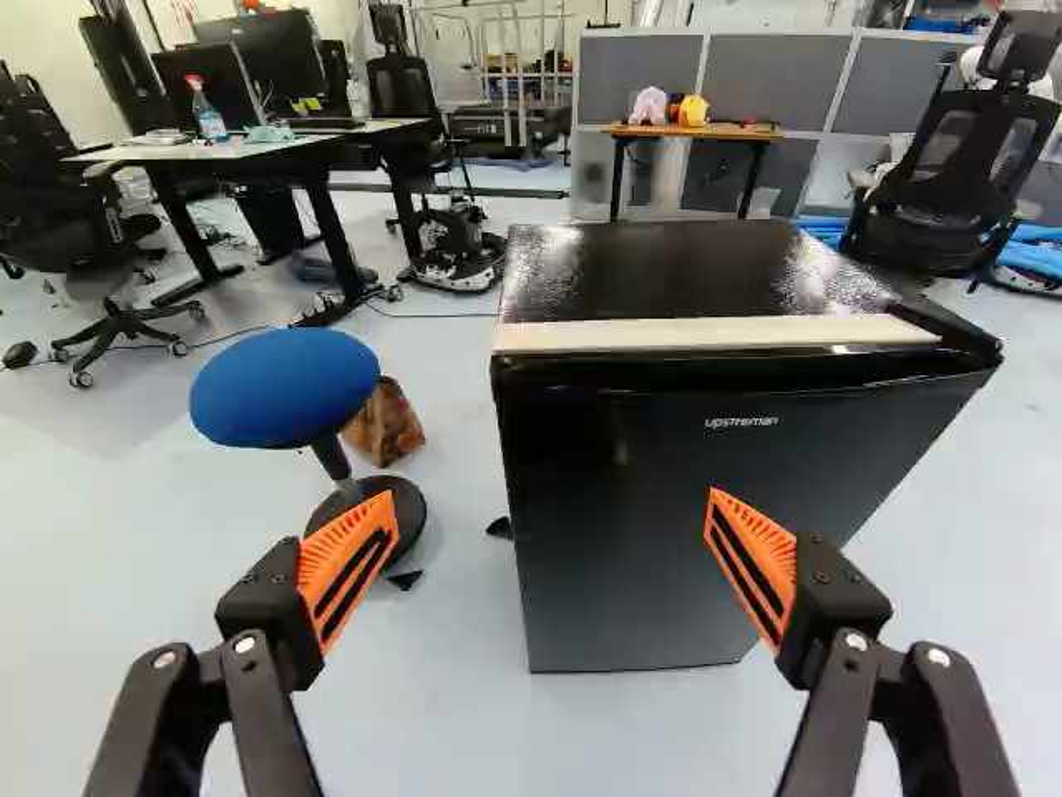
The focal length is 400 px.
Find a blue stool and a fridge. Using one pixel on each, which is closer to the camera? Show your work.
Blue stool: at (286, 391), depth ~ 64.8 cm
Fridge: at (681, 274), depth ~ 47.6 cm
Comparison: 47.6 < 64.8
Closer to the camera: fridge
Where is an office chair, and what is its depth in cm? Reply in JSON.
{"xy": [941, 190], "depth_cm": 139.3}
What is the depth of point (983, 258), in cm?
151.7
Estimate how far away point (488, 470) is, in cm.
128.1
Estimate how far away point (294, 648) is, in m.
0.113
